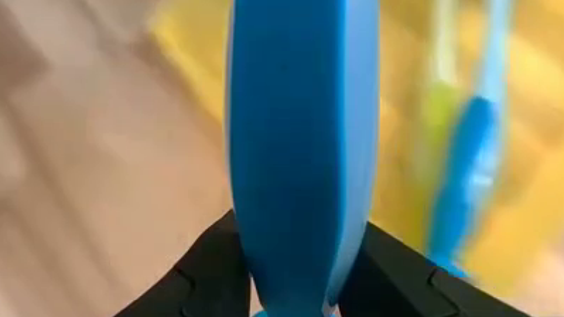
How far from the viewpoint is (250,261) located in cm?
7.5

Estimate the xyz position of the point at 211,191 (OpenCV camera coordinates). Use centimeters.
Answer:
(-3.8, 1.8, 24.4)

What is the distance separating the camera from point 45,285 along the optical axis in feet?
0.743

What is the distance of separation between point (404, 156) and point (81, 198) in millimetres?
177

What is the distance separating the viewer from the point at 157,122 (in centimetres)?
26.0

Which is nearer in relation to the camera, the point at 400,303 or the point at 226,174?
the point at 400,303

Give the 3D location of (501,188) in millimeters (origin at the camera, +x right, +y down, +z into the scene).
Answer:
(113, 16, 243)

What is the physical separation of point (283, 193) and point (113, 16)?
265mm

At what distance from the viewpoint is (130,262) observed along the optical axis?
0.231 metres

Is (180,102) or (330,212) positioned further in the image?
(180,102)

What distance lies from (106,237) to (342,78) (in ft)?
0.688

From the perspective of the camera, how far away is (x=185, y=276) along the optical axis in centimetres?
7.0

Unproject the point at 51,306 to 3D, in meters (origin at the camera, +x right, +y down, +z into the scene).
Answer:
(-0.116, 0.074, 0.223)

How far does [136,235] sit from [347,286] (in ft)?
0.565

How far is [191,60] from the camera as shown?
0.275 meters

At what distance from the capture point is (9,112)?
26.3 centimetres

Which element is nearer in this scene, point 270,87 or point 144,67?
point 270,87

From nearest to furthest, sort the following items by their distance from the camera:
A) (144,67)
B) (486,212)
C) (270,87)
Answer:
(270,87) < (486,212) < (144,67)

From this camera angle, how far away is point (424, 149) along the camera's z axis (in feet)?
0.823

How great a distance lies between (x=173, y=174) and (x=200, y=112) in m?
0.040

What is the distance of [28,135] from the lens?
10.12 inches

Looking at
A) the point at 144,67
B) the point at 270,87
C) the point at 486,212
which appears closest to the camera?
the point at 270,87

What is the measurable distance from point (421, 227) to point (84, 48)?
22.4 cm
